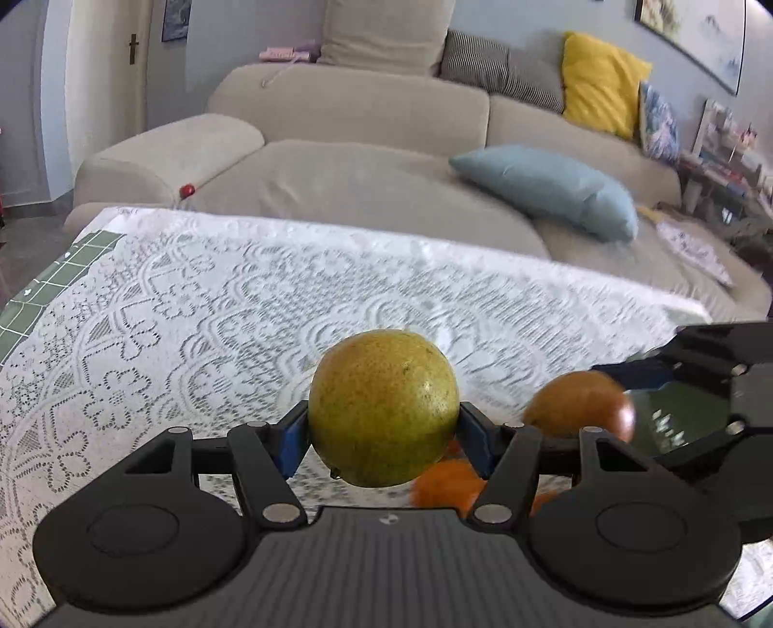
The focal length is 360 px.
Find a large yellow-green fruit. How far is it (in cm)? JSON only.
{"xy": [384, 408], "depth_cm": 11.7}
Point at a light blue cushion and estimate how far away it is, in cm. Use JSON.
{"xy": [545, 189], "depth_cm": 68.1}
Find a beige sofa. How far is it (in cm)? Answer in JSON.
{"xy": [367, 160], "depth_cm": 80.6}
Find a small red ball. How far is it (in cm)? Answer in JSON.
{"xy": [187, 190], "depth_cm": 62.0}
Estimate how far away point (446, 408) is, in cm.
12.6
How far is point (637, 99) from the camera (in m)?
1.000
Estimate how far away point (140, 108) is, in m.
1.900
